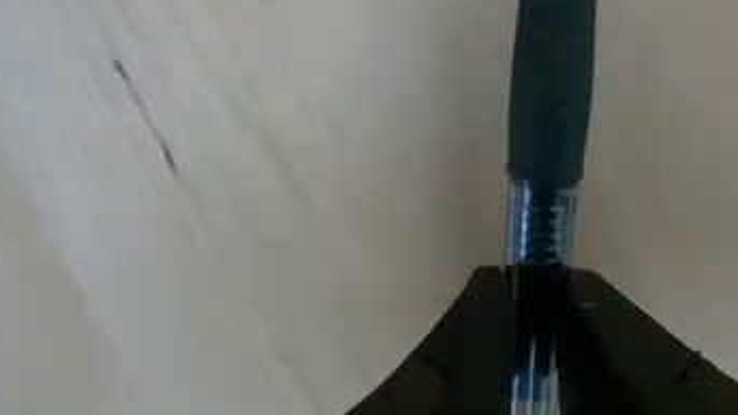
does the pen seen at (555, 41) sit closer to the lens than the spot at (302, 140) does
Answer in JSON. -> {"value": true}
Length of the straight line joining the table seen at (101, 41) and the pen seen at (555, 41)? Report lengths in m. Answer in JSON. -> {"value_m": 0.078}
I want to know how far the spot at (313, 101) is from the camera. Report lengths in m. Answer in JSON. -> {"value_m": 0.117}
camera to the spot at (525, 195) distance pls
Report lengths in m. Answer in JSON. -> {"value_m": 0.094}
Estimate the camera's range to the table seen at (101, 41). Report lengths in m. Answer in JSON. -> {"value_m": 0.123}
Less than 0.057 metres between the lens and the spot at (413, 332)? Answer in JSON. -> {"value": false}
distance from camera to the spot at (651, 330)? Report lengths in m. Answer in JSON. -> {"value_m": 0.078}
what's the real distance the spot at (525, 195) to the spot at (651, 330)
Report lengths in m. Answer in JSON. -> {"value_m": 0.025}
